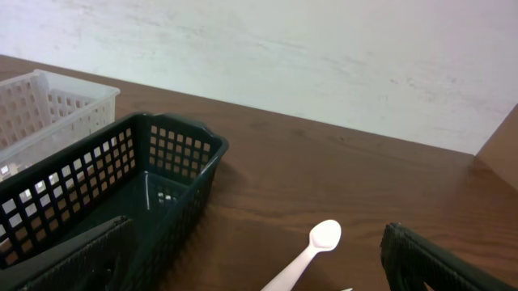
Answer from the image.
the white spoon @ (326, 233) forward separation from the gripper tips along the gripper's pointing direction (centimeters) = 18
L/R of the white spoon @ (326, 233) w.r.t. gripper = right
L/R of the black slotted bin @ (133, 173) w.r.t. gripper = left
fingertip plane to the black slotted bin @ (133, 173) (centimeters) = 22
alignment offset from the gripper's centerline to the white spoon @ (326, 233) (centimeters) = right 8 / down 16
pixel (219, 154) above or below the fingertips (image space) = above
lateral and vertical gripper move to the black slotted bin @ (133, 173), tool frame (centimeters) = left 16 / down 10
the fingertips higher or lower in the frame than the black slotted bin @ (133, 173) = lower
